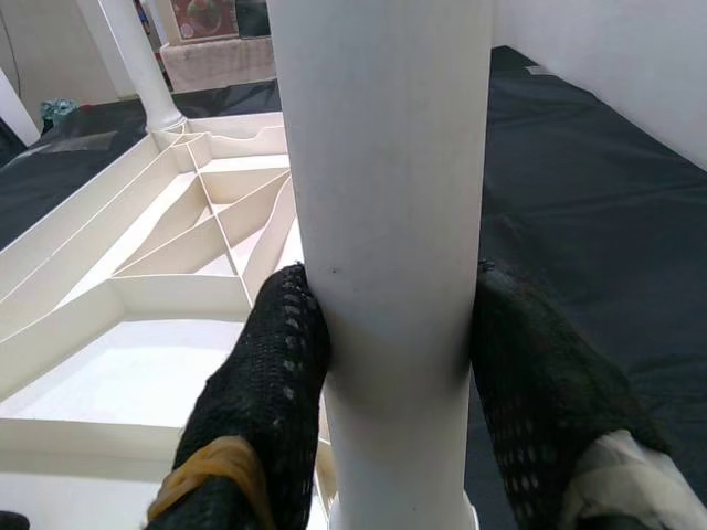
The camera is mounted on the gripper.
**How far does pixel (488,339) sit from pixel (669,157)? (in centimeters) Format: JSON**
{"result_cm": 44.2}

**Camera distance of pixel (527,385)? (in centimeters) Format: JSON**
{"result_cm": 6.4}

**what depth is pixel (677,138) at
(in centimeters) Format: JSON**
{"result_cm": 43.5}

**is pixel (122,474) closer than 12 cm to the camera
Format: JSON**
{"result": false}

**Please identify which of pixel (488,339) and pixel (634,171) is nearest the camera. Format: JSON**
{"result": "pixel (488,339)"}

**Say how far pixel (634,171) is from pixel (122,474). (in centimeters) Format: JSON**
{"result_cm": 44.4}

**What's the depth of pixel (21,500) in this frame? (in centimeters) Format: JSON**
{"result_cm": 21.5}

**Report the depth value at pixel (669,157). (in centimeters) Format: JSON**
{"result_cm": 41.1}

